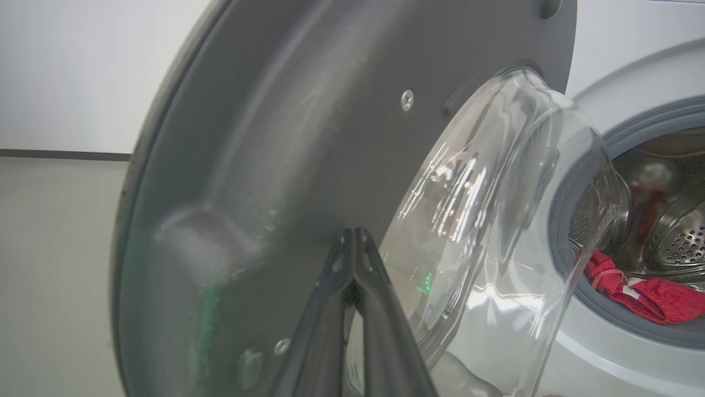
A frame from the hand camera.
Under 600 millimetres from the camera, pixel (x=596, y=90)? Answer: Yes
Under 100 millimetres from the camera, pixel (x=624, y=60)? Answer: No
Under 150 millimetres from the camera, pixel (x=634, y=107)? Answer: No
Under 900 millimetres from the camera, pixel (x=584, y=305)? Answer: Yes
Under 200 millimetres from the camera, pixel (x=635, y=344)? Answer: No
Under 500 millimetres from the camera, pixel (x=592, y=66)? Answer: Yes
